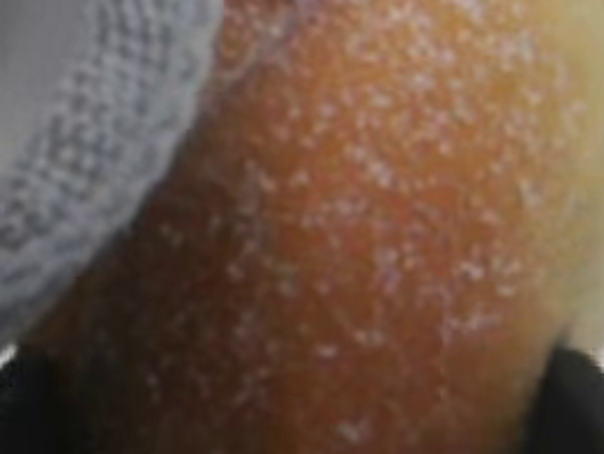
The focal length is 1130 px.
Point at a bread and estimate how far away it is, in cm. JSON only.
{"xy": [344, 261], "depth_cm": 10.0}
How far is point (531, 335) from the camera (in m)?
0.108
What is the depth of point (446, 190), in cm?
10.3
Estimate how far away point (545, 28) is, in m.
0.113
